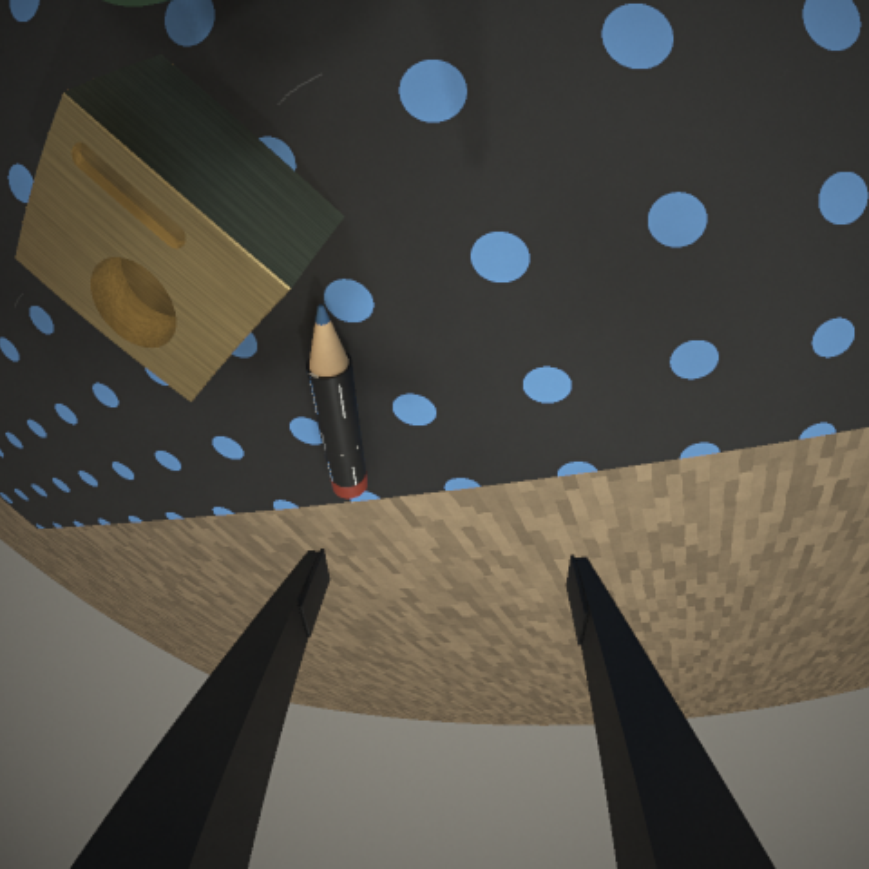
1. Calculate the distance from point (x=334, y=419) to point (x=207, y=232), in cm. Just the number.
10
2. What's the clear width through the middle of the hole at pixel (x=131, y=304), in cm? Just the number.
4
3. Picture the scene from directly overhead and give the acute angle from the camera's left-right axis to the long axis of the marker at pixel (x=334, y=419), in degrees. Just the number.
89
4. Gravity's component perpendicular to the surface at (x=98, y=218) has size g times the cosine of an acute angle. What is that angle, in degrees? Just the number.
0
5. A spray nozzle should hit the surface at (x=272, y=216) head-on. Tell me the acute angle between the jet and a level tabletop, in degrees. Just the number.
0
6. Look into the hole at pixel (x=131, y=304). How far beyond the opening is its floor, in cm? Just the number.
2
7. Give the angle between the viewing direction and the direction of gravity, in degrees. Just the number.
49
